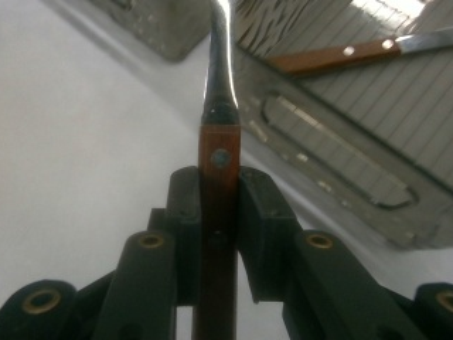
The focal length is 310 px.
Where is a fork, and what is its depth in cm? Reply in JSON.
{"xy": [218, 142], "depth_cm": 8.4}
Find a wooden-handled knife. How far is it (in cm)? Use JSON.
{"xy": [373, 48], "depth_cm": 20.8}
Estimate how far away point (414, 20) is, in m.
0.226
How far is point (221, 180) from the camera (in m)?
0.086
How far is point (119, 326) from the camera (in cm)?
4.7
